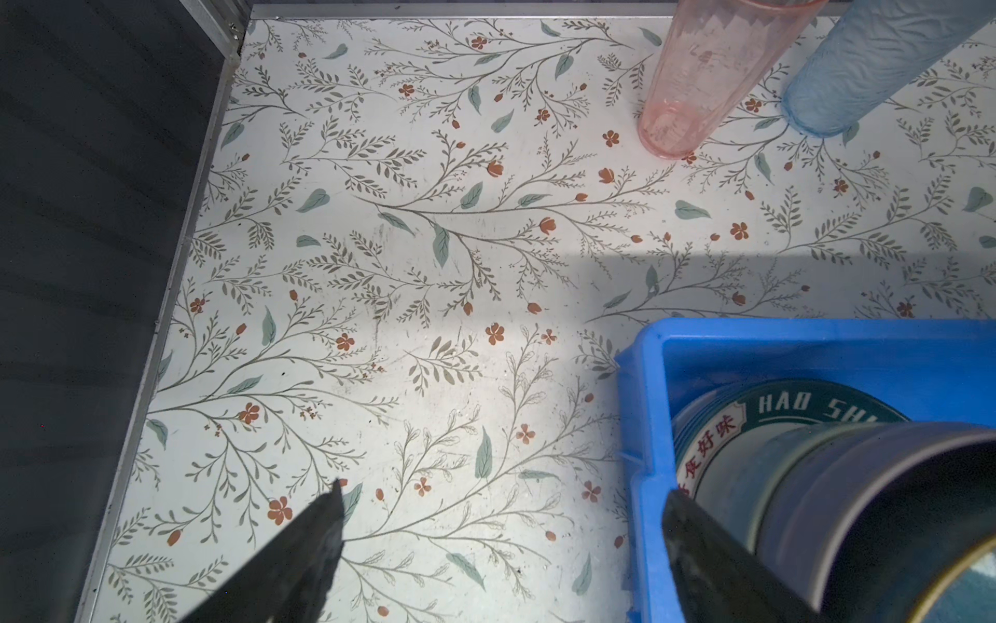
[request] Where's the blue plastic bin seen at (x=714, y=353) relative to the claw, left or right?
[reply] right
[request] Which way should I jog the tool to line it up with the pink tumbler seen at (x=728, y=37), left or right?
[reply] right
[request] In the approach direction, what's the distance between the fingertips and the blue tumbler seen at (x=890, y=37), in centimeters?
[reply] approximately 24.3 cm
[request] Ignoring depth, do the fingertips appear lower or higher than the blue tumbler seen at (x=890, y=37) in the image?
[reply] lower
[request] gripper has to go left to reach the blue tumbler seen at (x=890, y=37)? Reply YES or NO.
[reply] NO
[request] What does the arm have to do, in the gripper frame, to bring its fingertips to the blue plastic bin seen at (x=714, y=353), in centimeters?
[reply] right by 13.7 cm / down by 3.3 cm / forward by 12.2 cm
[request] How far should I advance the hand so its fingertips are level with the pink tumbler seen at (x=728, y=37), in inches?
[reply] approximately 8.1 in
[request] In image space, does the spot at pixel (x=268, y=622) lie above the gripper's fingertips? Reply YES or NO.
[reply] NO
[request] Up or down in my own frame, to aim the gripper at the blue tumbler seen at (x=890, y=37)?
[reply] up
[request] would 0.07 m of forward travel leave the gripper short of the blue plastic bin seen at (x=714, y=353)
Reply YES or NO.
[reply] YES
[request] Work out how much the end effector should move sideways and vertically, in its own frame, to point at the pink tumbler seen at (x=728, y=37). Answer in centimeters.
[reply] right by 14.8 cm / up by 13.3 cm
